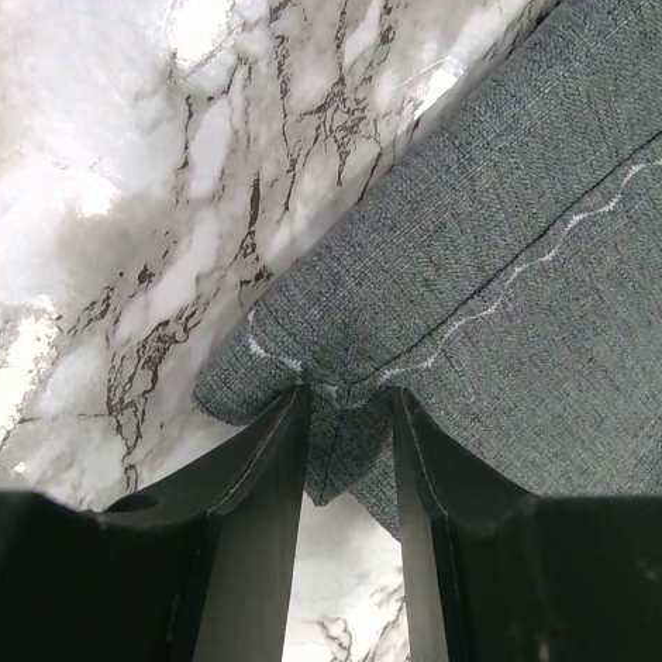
<question>is the gripper right of the stitched grey cloth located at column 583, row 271
Format: JSON</question>
<answer>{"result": false}</answer>
<question>Tell me how much farther the gripper must advance to line up with the stitched grey cloth. Use millimetres. Format: JSON</question>
<answer>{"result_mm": 37}</answer>
